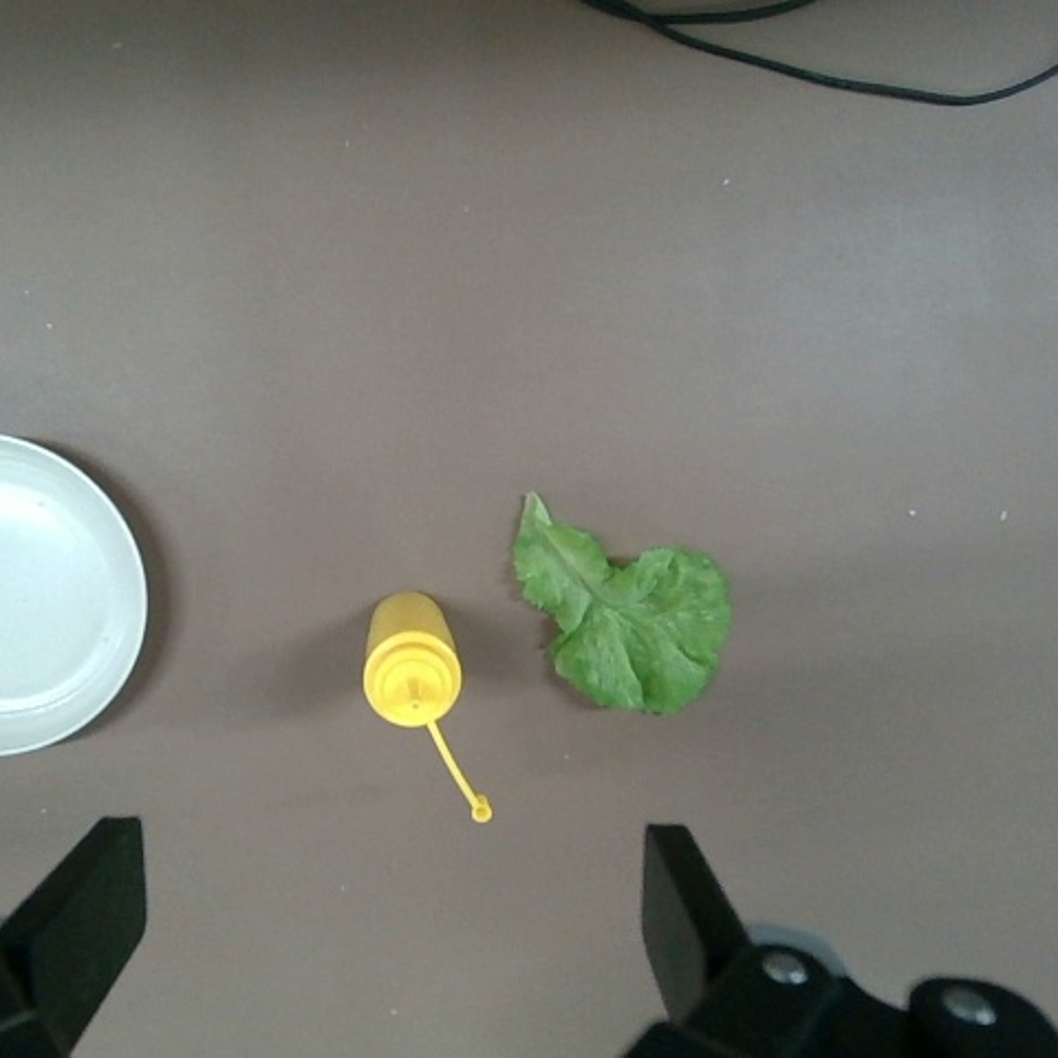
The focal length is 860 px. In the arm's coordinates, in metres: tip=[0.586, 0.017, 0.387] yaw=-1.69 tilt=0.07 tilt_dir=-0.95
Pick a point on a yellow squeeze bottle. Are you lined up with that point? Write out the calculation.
Yellow squeeze bottle: pixel (411, 662)
Where the gripper would land: (403, 584)
Gap right in the image ≈ 0.003 m
Gap up in the image ≈ -0.018 m
Image right, in the arm's axes = (cos(yaw), sin(yaw)) = (cos(-1.69), sin(-1.69)) = (-0.119, -0.993)
Image up, in the arm's axes = (-sin(yaw), cos(yaw)) = (0.993, -0.119)
Move = gap right · image right + gap up · image up = 0.003 · (-0.119, -0.993) + (-0.018) · (0.993, -0.119) = (-0.018, -0.001) m
Goal = tip + move = (0.586, 0.017) + (-0.018, -0.001) = (0.568, 0.016) m
Distance to move = √((-0.018)² + (-0.001)²) = 0.018 m
Lined up (within 0.02 m)? 0.018 < 0.02, so yes
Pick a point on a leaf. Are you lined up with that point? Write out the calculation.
Leaf: pixel (644, 622)
Where the gripper would land: (403, 584)
Gap right in the image ≈ 0.154 m
Gap up in the image ≈ -0.027 m
Image right, in the arm's axes = (cos(yaw), sin(yaw)) = (cos(-1.69), sin(-1.69)) = (-0.119, -0.993)
Image up, in the arm's axes = (-sin(yaw), cos(yaw)) = (0.993, -0.119)
Move = gap right · image right + gap up · image up = 0.154 · (-0.119, -0.993) + (-0.027) · (0.993, -0.119) = (-0.045, -0.150) m
Goal = tip + move = (0.586, 0.017) + (-0.045, -0.150) = (0.541, -0.133) m
Distance to move = √((-0.045)² + (-0.150)²) = 0.157 m
Lined up (within 0.02 m)? 0.157 ≥ 0.02, so no
